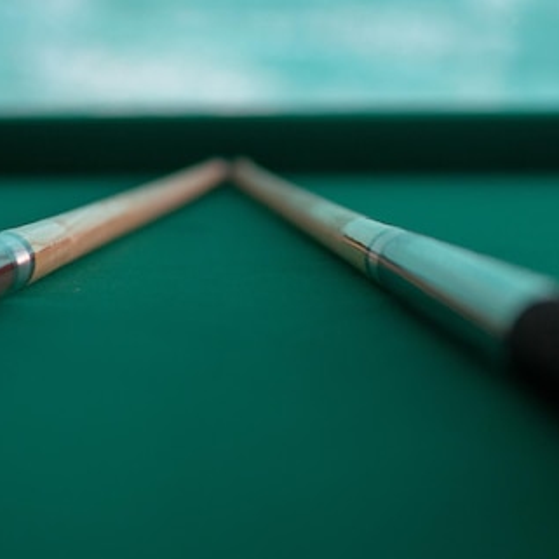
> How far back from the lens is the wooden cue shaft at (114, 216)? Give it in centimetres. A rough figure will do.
61 cm or so.
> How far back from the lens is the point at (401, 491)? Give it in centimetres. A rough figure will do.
33 cm or so.
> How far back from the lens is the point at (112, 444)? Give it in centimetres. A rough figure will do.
35 cm or so.
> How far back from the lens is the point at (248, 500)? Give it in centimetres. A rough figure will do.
33 cm or so.
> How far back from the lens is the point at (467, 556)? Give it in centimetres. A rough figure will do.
31 cm or so.
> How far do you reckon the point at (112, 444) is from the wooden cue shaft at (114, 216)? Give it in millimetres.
It comes to 271 mm.
